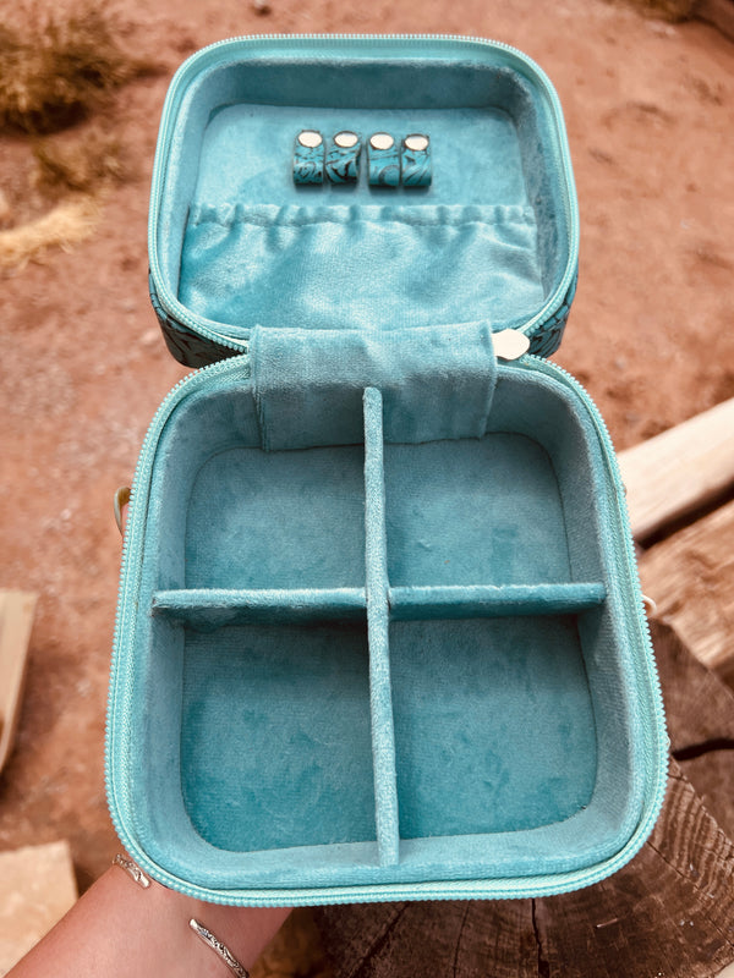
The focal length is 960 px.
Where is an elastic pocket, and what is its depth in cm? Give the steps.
Location: (360, 265)
Opposite edges: (181, 265), (538, 265)
Apparent size = 538 - 181 = 357 px
Real size ~ 8.9 cm
Distance from the camera = focal length * real size / apparent size = 960 * 8.9 / 357 = 23.9 cm
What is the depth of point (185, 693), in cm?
20.7
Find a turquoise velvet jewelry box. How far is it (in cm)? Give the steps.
Location: (377, 501)
Opposite edges: (352, 37), (395, 899)
Apparent size = sqrt((395 - 352)**2 + (899 - 37)**2) = 863 px
Real size ~ 19.6 cm
Distance from the camera = focal length * real size / apparent size = 960 * 19.6 / 863 = 21.8 cm
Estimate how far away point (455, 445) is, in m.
0.233
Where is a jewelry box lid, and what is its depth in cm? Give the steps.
Location: (359, 215)
Opposite edges: (153, 201), (571, 182)
Apparent size = sqrt((571 - 153)**2 + (201 - 182)**2) = 418 px
Real size ~ 10.7 cm
Distance from the camera = focal length * real size / apparent size = 960 * 10.7 / 418 = 24.6 cm
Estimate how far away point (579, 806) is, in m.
0.197
